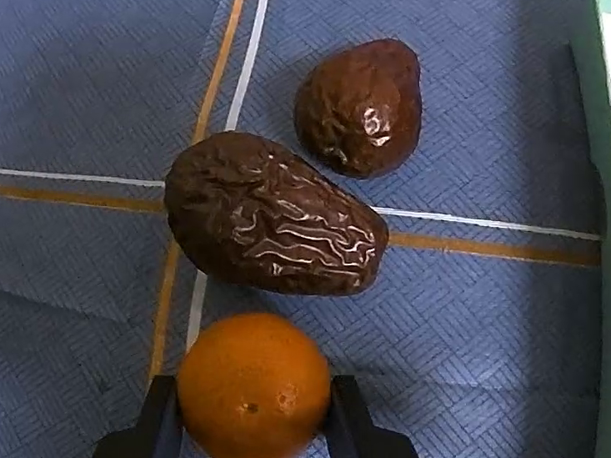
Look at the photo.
Query: What depth does the camera see the orange at (x=252, y=379) at?
Result: 10.5 cm
Query: Width of the wrinkled brown fruit at (x=252, y=214) please.
Result: 3.3 cm
Query: How wide is the orange at (x=252, y=379), for grasping purposes?
Result: 3.4 cm
Query: Before I go further, how long is the wrinkled brown fruit at (x=252, y=214)?
Result: 5.5 cm
Query: Looking at this photo, what's the depth of the wrinkled brown fruit at (x=252, y=214)?
Result: 11.5 cm
Query: Based on this photo, what's the distance between the orange at (x=252, y=379) and the wrinkled brown fruit at (x=252, y=214)?
Result: 3.7 cm
